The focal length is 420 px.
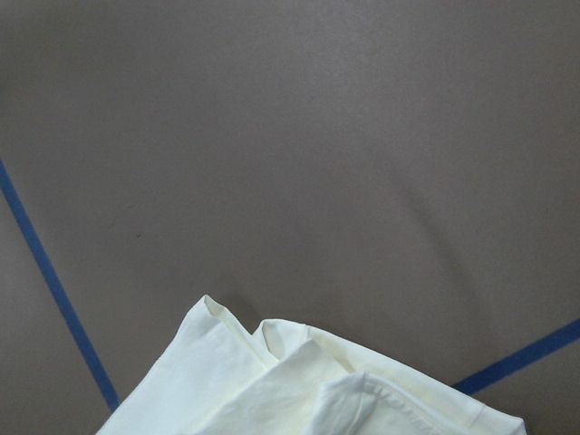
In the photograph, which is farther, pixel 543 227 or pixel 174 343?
pixel 174 343

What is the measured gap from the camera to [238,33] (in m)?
0.286

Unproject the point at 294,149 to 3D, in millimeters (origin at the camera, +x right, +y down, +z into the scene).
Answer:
(2, -43, 275)

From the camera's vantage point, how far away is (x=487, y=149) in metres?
0.254

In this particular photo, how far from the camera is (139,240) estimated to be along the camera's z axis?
0.290m

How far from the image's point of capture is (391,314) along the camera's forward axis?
258mm

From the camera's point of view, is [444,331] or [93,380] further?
[93,380]

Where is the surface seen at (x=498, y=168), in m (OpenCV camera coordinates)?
(0.125, -0.029, 0.252)

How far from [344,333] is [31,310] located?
0.738 ft

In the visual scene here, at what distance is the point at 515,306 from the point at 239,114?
0.209m

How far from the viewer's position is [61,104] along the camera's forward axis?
0.307m

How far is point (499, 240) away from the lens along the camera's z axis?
249 millimetres

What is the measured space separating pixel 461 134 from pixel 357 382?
0.536 ft

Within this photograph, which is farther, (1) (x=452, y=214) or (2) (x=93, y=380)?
(2) (x=93, y=380)

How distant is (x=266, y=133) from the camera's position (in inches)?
10.97

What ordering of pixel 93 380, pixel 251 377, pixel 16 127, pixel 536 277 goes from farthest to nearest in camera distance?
pixel 16 127 > pixel 93 380 > pixel 251 377 > pixel 536 277

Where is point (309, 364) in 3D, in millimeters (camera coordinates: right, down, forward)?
(11, 91, 258)

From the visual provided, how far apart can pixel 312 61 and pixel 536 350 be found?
224 millimetres

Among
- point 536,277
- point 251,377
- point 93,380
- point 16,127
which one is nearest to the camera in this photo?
point 536,277

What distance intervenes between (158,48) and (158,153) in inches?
2.96

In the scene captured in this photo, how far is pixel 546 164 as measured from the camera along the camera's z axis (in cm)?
24.7

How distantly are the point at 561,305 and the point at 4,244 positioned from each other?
1.233ft

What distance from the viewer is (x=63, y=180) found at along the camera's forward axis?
30.3cm
